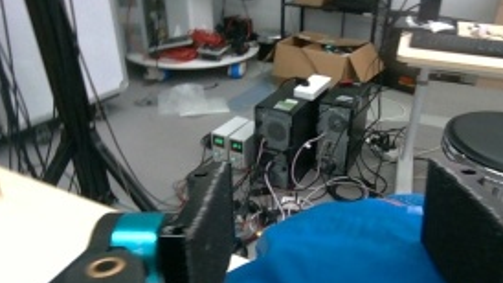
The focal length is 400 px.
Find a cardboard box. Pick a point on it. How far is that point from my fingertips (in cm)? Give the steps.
Where the fingertips would meet: pixel (319, 199), depth ≈ 11.2 cm
Cardboard box: pixel (311, 52), depth ≈ 245.6 cm
Ahead = object depth − fingertip depth = 245.6 − 11.2 = 234.4 cm
Right of the fingertips ≈ 13.2 cm
Down from the fingertips ≈ -76.5 cm
Distance = √(ahead² + right² + down²) = √(234.4² + 13.2² + (-76.5)²) = 246.9 cm
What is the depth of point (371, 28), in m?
2.784
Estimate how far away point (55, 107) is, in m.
1.307
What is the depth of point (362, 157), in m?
1.939
